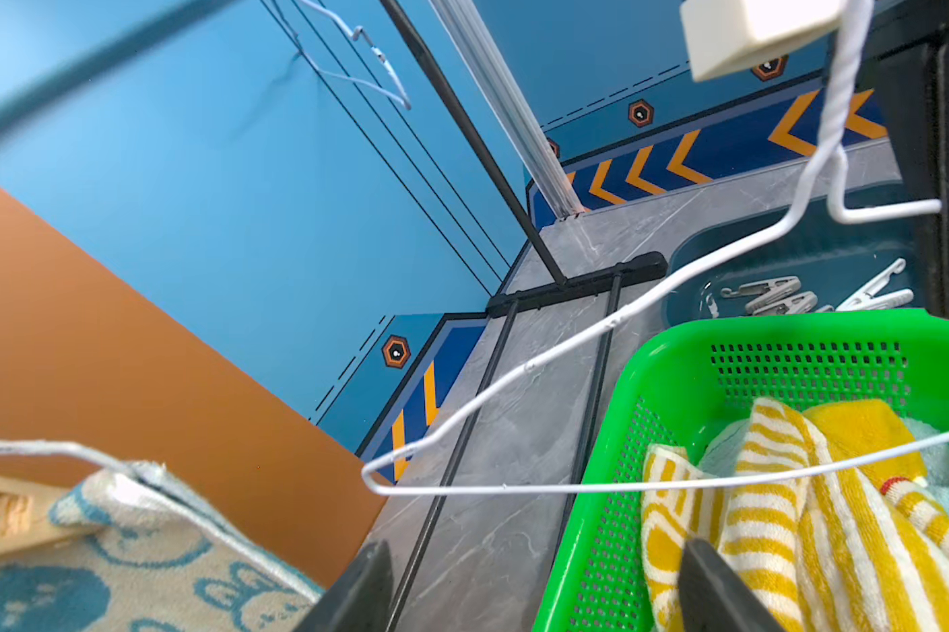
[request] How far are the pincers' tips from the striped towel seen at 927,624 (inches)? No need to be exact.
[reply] 7 in
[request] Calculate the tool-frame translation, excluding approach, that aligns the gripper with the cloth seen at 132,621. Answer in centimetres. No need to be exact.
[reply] 19 cm left / 13 cm down
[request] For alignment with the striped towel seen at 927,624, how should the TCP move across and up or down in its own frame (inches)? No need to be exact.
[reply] 6 in right / 4 in down
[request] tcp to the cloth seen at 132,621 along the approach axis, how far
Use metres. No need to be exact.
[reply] 0.06 m
